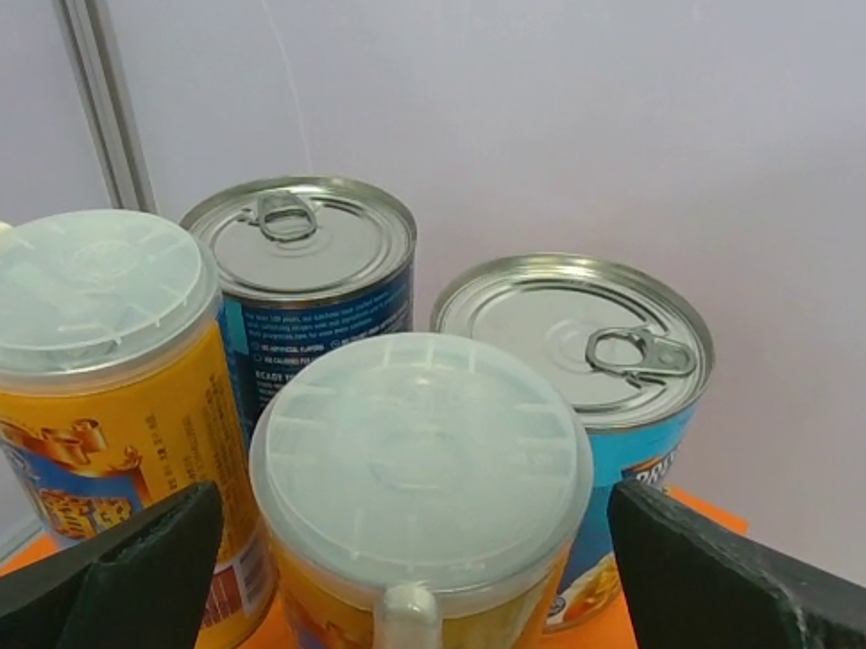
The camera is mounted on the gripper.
The z-distance from the camera to the tall yellow can @ (77, 328) is 152 mm.
The breadth of the white lid @ (419, 460) is about 62 mm.
The short can @ (602, 328) has a depth from the camera of 214 mm.
